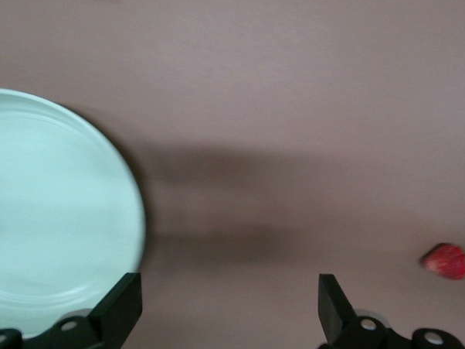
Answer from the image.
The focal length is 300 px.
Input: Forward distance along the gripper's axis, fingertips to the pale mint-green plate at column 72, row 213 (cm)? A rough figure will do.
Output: Roughly 9 cm
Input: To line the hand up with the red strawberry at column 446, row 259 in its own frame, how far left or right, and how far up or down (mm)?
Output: Right by 190 mm / down by 32 mm
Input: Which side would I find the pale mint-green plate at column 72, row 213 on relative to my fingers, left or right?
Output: Left
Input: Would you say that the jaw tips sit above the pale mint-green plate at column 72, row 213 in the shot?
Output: No
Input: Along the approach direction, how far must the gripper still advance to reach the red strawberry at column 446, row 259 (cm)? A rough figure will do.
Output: Roughly 10 cm
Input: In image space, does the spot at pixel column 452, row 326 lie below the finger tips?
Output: Yes
